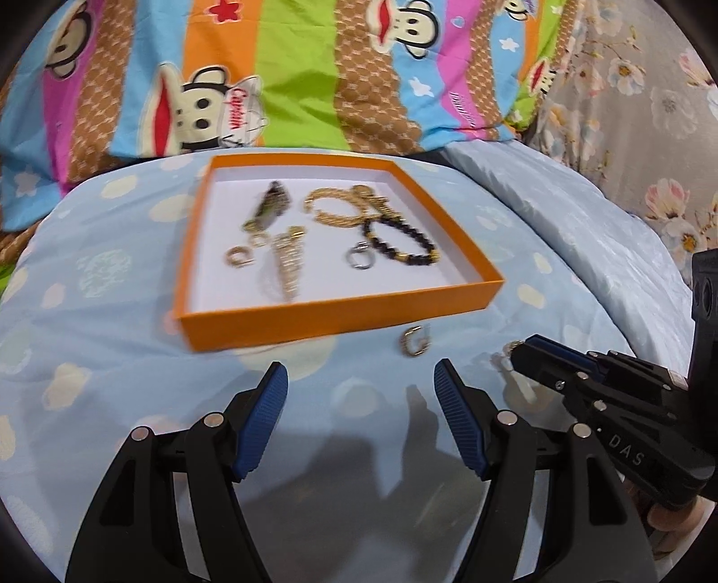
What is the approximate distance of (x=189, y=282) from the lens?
139mm

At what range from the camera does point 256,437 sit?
7.8cm

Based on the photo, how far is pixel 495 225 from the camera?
1.046 ft

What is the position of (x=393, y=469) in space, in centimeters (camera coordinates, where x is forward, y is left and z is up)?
(11.1, -1.6, -8.5)

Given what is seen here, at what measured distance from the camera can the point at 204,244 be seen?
18.1cm

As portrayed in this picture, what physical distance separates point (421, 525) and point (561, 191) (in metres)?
0.70

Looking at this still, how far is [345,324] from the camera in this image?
0.493 feet

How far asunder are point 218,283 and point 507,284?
9.46 inches

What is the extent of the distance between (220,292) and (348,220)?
0.12 meters

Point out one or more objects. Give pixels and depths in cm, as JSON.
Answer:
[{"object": "tray", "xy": [341, 320], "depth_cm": 14.7}]

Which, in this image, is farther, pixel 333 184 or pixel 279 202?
pixel 333 184

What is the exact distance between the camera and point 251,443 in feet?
0.24

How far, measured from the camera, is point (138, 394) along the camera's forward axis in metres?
0.10

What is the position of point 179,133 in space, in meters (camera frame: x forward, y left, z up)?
(0.300, 0.270, 0.237)

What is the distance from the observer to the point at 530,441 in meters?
0.06

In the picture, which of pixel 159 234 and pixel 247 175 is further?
pixel 247 175

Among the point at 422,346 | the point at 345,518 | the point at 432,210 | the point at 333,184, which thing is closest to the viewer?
the point at 345,518

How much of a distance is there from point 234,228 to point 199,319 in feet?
0.37
